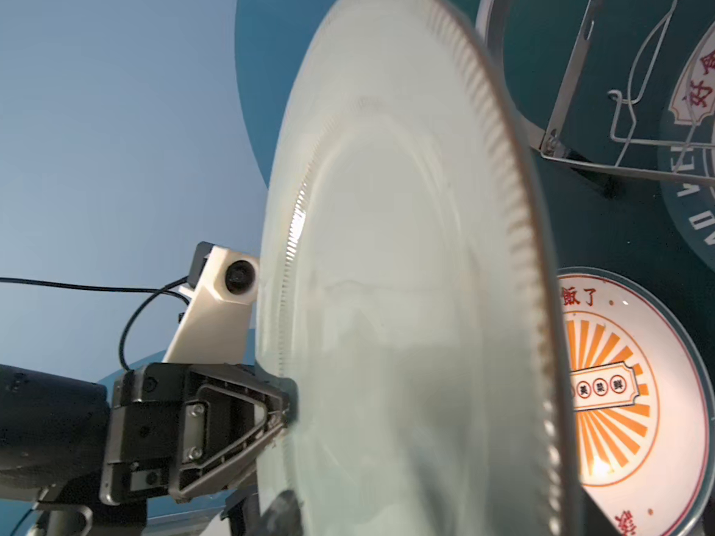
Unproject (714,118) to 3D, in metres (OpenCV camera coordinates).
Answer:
(0.211, -0.083, 0.216)

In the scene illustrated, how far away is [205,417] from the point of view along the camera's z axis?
9.14 inches

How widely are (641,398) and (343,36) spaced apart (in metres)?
0.257

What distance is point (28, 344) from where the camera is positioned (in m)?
0.605

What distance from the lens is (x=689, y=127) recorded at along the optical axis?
227 mm

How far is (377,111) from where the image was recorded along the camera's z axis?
0.119 meters

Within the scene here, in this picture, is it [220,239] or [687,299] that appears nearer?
[687,299]

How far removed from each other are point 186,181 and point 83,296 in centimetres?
19.8

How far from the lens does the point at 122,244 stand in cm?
61.8

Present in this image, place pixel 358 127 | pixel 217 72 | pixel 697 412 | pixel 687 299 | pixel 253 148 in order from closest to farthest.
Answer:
pixel 358 127 < pixel 697 412 < pixel 687 299 < pixel 217 72 < pixel 253 148

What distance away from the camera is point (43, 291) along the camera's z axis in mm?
595

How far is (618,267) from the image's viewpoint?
268mm

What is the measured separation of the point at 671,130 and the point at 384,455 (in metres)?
0.256

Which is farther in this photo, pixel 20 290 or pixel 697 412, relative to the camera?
pixel 20 290

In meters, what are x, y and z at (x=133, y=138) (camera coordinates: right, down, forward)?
(-0.287, -0.159, 0.591)

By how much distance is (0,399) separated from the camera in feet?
0.830

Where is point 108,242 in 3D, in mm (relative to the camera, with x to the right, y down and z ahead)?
(-328, -33, 610)

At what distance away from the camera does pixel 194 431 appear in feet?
0.750

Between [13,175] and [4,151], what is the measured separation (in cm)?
2.5

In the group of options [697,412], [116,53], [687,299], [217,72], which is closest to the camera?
[697,412]

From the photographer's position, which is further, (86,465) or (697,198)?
(86,465)

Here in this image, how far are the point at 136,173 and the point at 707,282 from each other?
2.107ft

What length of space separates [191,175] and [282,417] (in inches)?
19.79
